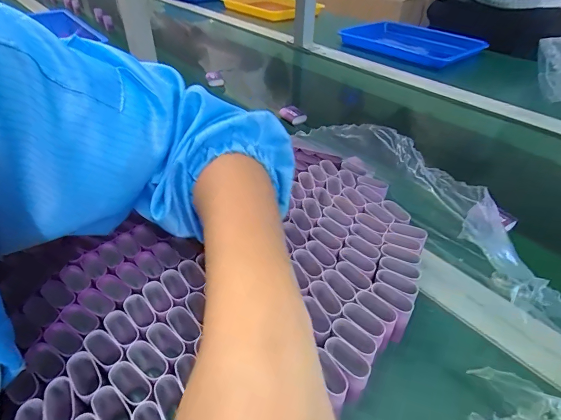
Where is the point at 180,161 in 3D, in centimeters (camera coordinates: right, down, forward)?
(-7.2, -3.5, 25.6)

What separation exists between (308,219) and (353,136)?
10.5cm

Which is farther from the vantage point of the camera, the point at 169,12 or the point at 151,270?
the point at 169,12

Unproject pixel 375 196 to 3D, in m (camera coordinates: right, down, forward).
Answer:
(0.100, -0.014, 0.373)

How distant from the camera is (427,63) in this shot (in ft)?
2.742

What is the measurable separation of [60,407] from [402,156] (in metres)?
0.355

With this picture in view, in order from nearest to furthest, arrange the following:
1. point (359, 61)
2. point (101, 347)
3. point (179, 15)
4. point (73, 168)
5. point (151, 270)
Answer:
point (73, 168)
point (101, 347)
point (151, 270)
point (359, 61)
point (179, 15)

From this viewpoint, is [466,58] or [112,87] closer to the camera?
[112,87]

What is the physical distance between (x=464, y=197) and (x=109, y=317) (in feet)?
1.146

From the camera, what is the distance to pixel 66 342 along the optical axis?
0.262 m

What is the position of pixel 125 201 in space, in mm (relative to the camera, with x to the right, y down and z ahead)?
(-114, -6, 262)

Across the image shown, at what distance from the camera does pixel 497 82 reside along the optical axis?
0.857 m

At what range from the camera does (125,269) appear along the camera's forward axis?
0.989ft

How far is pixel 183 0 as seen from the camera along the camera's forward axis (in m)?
1.460

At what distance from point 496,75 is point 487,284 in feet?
2.388

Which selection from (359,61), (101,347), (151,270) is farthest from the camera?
(359,61)

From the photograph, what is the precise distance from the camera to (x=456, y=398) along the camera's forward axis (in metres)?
0.261

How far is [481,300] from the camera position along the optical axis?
0.325 m

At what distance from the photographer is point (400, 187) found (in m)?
0.391

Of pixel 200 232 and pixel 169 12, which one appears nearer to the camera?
pixel 200 232

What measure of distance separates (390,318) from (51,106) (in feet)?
0.855

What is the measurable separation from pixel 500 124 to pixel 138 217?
61.0 centimetres

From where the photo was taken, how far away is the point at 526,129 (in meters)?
0.601
